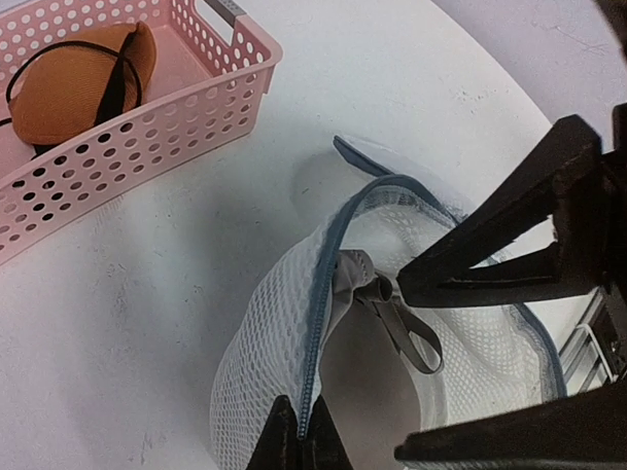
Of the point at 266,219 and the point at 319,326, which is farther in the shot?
the point at 266,219

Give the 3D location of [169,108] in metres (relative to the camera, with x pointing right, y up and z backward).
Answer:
(-0.088, 0.077, -0.193)

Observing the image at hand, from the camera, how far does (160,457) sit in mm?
174

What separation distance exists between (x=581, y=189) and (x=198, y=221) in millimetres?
228

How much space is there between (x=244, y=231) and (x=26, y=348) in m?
0.182

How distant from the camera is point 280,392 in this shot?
89 millimetres

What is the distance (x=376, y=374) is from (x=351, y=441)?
0.148 ft

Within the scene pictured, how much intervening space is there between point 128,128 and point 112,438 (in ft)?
0.636

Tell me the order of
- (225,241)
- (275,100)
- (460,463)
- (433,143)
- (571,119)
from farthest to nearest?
(433,143)
(275,100)
(225,241)
(571,119)
(460,463)

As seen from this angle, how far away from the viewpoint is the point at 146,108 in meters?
0.175

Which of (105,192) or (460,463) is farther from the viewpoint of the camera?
(105,192)

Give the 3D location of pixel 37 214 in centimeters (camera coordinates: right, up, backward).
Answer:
(-18.0, 1.3, -18.1)

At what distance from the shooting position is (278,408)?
8.2 centimetres

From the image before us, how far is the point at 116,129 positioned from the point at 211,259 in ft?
0.353

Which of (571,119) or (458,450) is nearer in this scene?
(458,450)

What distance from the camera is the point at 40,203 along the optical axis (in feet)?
0.577

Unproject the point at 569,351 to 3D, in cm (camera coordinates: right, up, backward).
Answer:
(25.6, -11.6, -27.4)

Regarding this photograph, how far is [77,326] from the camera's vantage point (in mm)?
192

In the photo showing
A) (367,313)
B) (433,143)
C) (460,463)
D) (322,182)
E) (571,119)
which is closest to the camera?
(460,463)

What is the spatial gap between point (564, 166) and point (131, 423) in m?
0.249

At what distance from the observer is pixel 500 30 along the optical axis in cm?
46.5

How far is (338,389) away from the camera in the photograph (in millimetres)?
197

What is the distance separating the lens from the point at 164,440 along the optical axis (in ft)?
0.589
